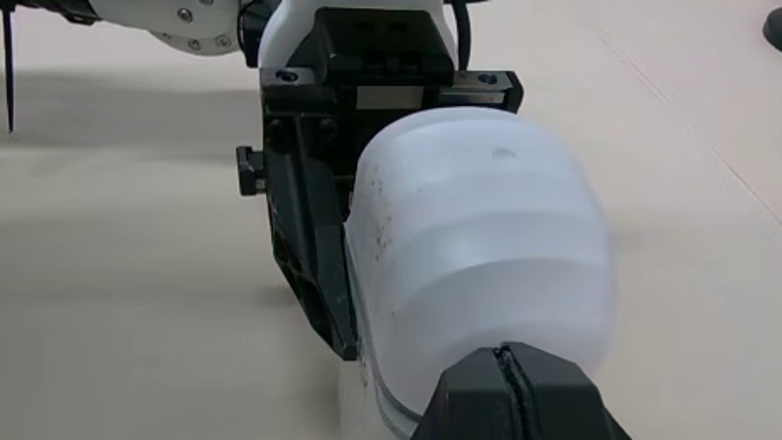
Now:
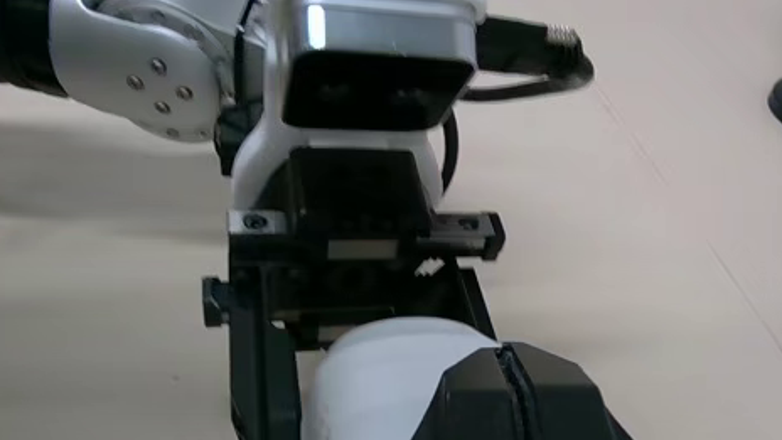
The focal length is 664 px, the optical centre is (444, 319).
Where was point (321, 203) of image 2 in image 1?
[351, 49]
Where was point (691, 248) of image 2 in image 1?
[699, 156]
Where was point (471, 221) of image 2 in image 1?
[489, 77]
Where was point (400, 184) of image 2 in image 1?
[420, 36]
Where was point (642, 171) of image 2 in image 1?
[646, 93]
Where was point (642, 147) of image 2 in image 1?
[644, 73]
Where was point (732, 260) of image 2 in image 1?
[739, 165]
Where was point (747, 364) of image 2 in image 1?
[761, 250]
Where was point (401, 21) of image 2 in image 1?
out of view
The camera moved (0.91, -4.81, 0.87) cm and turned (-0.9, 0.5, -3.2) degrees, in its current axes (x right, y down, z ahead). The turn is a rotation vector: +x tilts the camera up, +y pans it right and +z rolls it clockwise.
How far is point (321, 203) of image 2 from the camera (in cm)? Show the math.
Match in image 1: (351, 49)
Lens distortion: small
With the camera's turn undone = (351, 49) rotated by (0.9, -0.5, 3.2) degrees = (360, 31)
Shift in y = 31 - 203 = -172 px
Pixels from centre = 31 - 319 = -288 px
Depth = (focal length * move down - pixels from centre * move ahead) / shift = (664 * (-4.81) - (-288) * 0.87) / (-172) = (-3193.84 - (-250.56)) / (-172) = -2943.28 / (-172) = 17.1 cm
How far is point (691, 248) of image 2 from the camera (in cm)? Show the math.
Match in image 1: (699, 156)
Lens distortion: small
With the camera's turn undone = (699, 156) rotated by (0.9, -0.5, 3.2) degrees = (702, 160)
Shift in y = 160 - 248 = -88 px
Pixels from centre = 160 - 319 = -159 px
Depth = (focal length * move down - pixels from centre * move ahead) / shift = (664 * (-4.81) - (-159) * 0.87) / (-88) = (-3193.84 - (-138.33)) / (-88) = -3055.51 / (-88) = 34.7 cm
